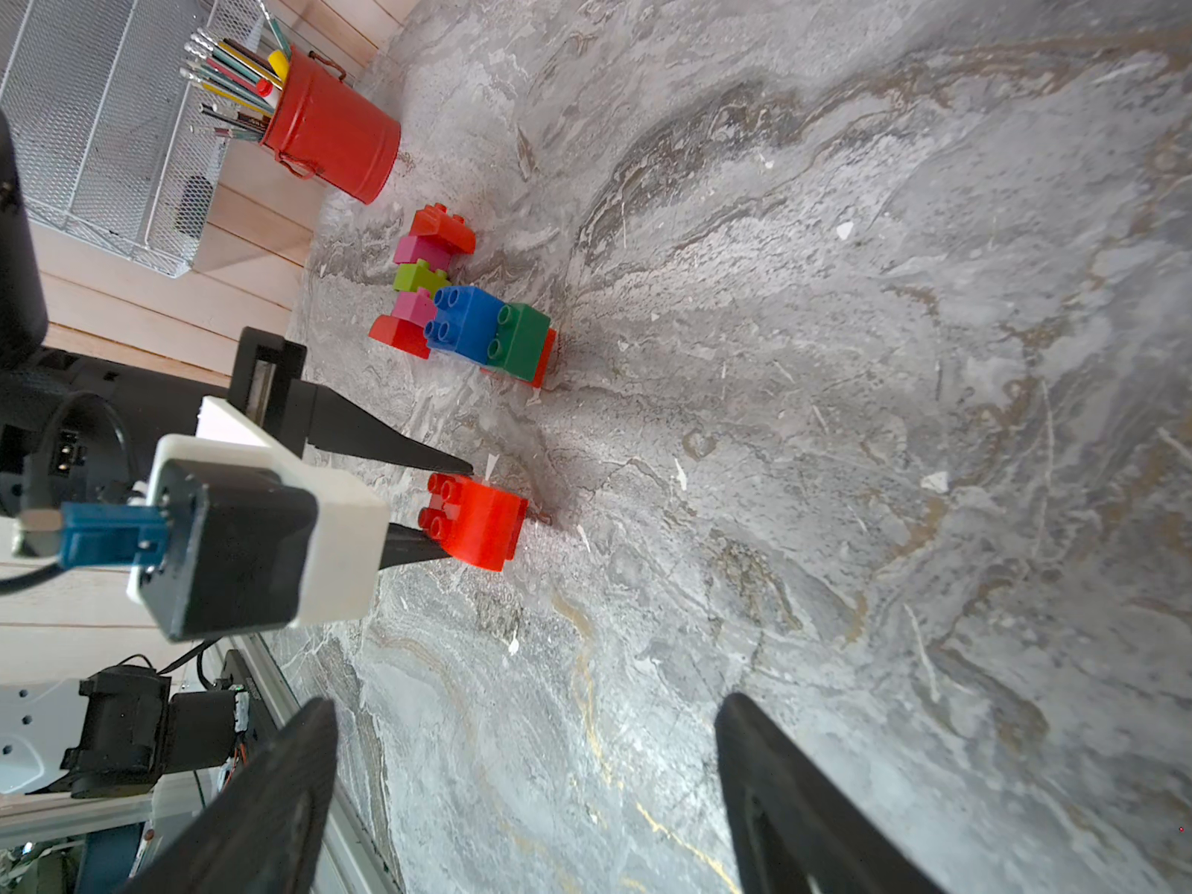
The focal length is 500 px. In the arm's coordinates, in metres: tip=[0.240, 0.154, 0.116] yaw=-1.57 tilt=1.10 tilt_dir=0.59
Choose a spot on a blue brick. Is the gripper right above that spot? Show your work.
Blue brick: at (462, 330)
Where the gripper would land: (775, 694)
Gap right in the image ≈ -0.101 m
Gap up in the image ≈ 0.148 m
Image right, in the arm's axes = (cos(yaw), sin(yaw)) = (cos(-1.57), sin(-1.57)) = (0.001, -1.000)
Image up, in the arm's axes = (-sin(yaw), cos(yaw)) = (1.000, 0.001)
Move = gap right * image right + gap up * image up = -0.101 * (0.001, -1.000) + 0.148 * (1.000, 0.001) = (0.148, 0.101) m
Target = tip + move = (0.240, 0.154) + (0.148, 0.101) = (0.388, 0.255) m
Length of the move = sqrt(0.148^2 + 0.101^2) = 0.179 m
Lined up (within 0.02 m)? 0.179 >= 0.02, so no
